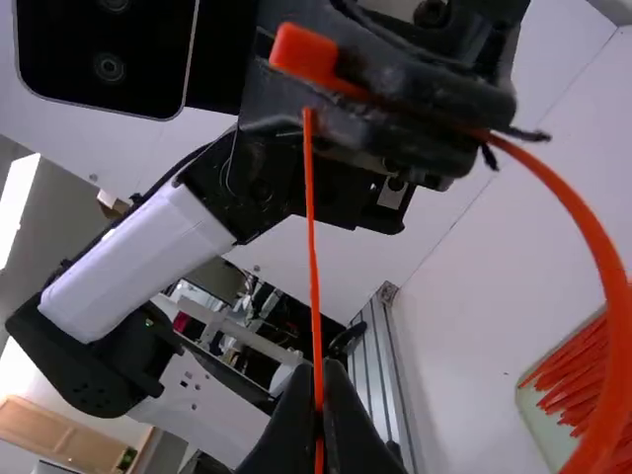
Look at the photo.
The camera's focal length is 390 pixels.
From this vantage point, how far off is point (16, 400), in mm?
2850 mm
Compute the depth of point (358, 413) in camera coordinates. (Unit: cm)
6.7 cm
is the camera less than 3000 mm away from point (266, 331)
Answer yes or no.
Yes
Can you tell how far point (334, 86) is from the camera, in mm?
55 mm
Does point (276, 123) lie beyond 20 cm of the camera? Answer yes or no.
No
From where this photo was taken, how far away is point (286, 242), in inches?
33.0 in
